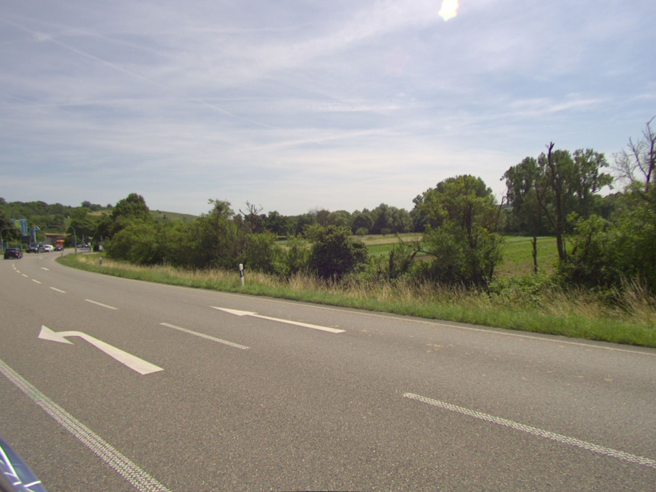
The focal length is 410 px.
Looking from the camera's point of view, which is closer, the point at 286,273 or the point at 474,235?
the point at 474,235

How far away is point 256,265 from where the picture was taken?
24.8 m

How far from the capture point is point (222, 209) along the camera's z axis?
109 feet

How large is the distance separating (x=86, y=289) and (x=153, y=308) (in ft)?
26.4

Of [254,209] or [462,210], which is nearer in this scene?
[462,210]

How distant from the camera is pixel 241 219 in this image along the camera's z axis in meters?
30.9

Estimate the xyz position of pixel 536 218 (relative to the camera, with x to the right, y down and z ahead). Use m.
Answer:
(8.43, -1.10, 16.66)

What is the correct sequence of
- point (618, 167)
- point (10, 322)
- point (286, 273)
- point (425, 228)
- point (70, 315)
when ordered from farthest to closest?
1. point (286, 273)
2. point (425, 228)
3. point (618, 167)
4. point (70, 315)
5. point (10, 322)

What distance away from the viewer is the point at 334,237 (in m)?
19.9

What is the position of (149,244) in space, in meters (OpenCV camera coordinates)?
(-18.29, -0.09, 41.60)

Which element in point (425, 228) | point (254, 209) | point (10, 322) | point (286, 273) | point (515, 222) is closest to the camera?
point (10, 322)

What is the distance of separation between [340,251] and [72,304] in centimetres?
1229

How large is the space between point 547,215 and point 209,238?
24292 mm

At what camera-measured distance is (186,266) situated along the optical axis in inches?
1273

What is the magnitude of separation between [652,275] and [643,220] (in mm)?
1821

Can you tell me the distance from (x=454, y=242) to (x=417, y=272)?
2.06m

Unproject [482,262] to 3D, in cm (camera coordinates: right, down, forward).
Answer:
(587, 60, 1564)

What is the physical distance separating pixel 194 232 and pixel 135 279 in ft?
40.1

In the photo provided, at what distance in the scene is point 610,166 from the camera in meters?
14.7

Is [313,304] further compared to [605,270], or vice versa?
[605,270]

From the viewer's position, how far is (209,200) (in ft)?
108

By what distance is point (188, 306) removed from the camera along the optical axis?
1097cm

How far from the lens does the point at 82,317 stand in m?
9.14
